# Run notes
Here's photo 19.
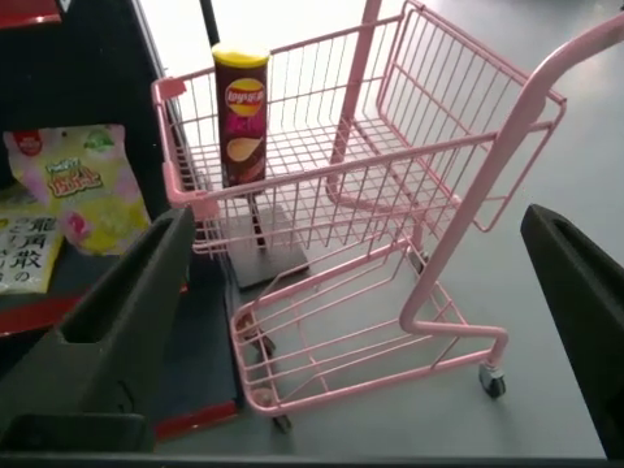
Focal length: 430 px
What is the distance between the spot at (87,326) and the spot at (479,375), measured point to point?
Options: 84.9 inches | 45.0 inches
45.0 inches

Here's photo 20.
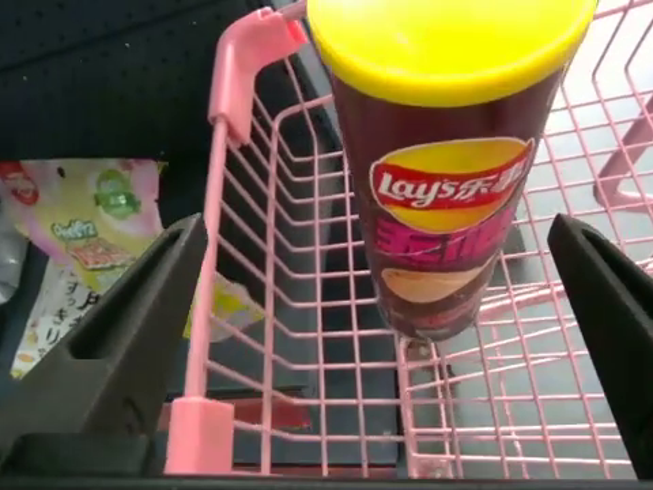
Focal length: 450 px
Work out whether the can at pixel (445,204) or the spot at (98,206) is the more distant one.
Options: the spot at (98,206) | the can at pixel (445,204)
the spot at (98,206)

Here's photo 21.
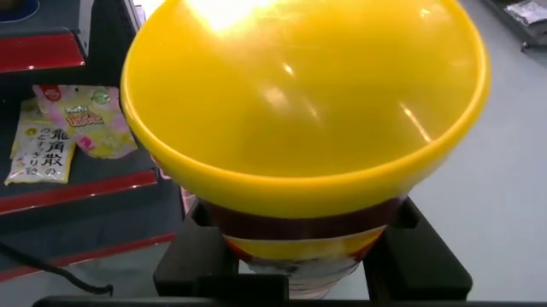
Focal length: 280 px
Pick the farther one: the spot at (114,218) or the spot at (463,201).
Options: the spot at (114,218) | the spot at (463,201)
the spot at (463,201)

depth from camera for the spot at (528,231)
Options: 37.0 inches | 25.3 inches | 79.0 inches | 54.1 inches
54.1 inches

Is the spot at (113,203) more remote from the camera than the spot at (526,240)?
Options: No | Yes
No

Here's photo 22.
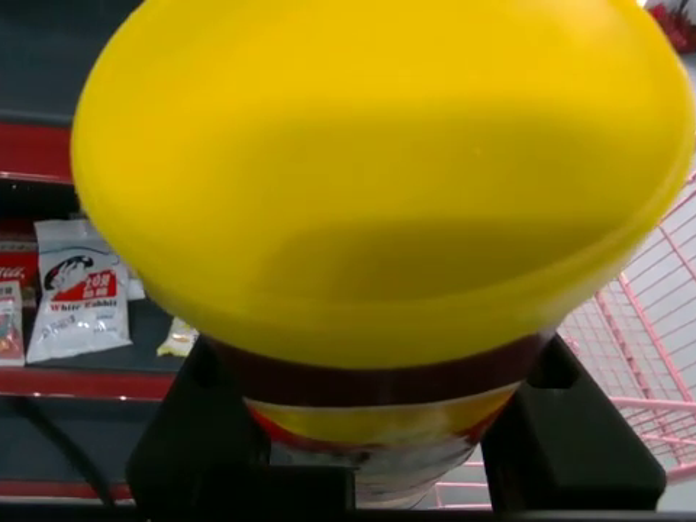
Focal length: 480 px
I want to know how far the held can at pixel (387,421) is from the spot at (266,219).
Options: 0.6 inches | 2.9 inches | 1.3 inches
1.3 inches

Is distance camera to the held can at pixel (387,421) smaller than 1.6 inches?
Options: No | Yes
No

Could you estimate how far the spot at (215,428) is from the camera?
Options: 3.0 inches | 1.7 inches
3.0 inches

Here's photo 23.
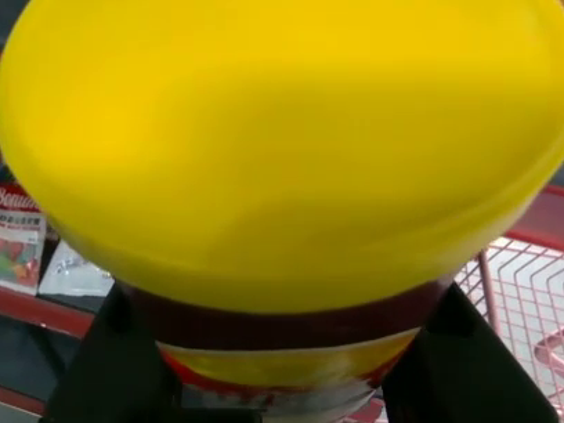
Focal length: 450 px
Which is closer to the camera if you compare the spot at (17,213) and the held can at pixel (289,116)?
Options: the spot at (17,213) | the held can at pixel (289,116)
the held can at pixel (289,116)

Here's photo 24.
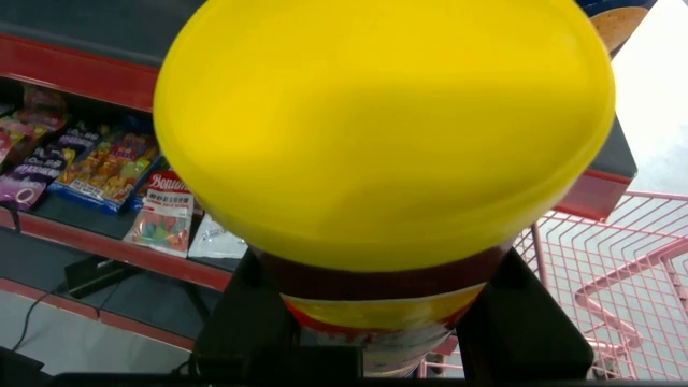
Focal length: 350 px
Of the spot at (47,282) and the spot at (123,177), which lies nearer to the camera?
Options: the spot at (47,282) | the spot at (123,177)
the spot at (123,177)

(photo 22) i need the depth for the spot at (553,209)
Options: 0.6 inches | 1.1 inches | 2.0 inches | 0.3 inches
2.0 inches

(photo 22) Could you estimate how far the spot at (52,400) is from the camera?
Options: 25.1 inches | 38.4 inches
38.4 inches

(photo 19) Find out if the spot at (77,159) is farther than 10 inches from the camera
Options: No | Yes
Yes

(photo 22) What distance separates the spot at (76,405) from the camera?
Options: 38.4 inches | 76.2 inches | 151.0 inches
38.4 inches

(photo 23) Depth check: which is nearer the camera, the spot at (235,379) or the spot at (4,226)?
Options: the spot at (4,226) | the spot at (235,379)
the spot at (235,379)

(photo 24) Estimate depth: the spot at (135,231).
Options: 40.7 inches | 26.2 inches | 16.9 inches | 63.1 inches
26.2 inches

